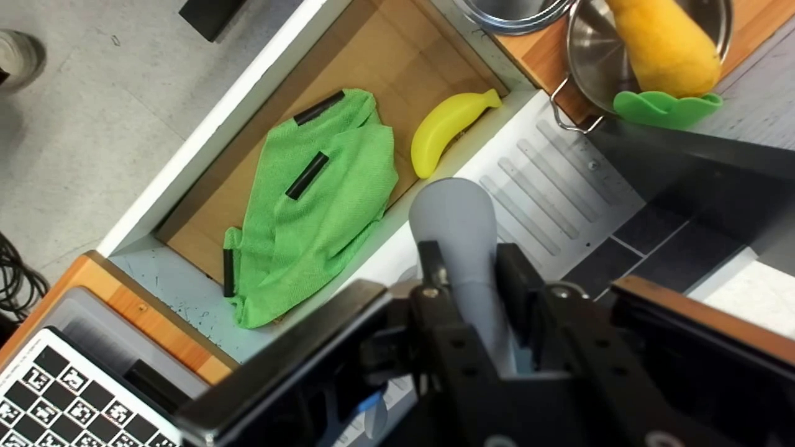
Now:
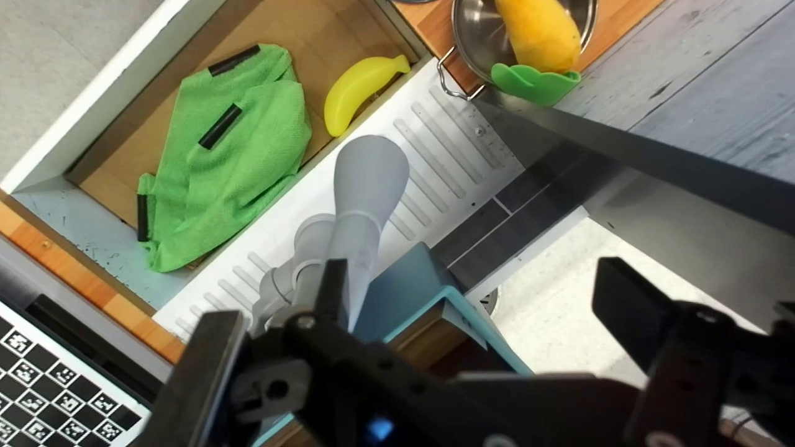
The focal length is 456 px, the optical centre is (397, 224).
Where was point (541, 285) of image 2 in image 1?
hidden
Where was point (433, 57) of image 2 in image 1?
[539, 90]
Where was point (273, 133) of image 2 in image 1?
[362, 179]
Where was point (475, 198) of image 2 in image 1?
[590, 238]
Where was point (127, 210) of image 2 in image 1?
[213, 266]
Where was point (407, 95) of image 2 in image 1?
[512, 133]
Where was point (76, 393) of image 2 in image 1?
out of view
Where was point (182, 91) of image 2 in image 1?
[268, 143]
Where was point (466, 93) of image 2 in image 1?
[577, 125]
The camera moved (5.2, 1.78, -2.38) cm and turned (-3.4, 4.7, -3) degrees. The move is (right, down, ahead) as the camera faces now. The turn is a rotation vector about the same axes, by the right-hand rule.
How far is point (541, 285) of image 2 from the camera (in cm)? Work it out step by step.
Match in image 1: hidden, so can't triangulate
Depth by eye ~ 97.5 cm
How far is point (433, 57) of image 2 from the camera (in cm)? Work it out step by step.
Match in image 1: (539, 90)
Lens distortion: small
With the camera's turn undone = (539, 90) rotated by (3.4, -4.7, 3) degrees = (509, 70)
Parallax in x = 509 - 433 = 76 px
Pixels from centre = 509 - 397 = 112 px
Depth = (focal length * move right - pixels from centre * move ahead) / parallax = (456 * 5.2 - 112 * (-2.38)) / 76 = (2371.2 - (-266.56)) / 76 = 2637.76 / 76 = 34.7 cm
